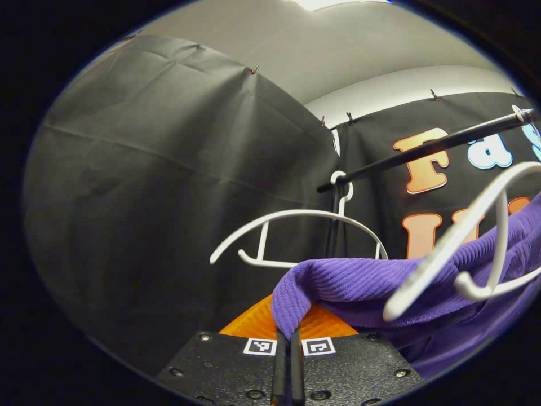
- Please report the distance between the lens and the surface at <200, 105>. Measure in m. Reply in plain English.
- 0.404 metres.
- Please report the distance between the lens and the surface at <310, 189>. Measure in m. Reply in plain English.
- 0.671 metres.
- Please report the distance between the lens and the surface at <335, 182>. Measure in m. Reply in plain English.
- 0.300 metres.
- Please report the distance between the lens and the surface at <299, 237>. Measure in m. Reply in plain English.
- 0.577 metres.
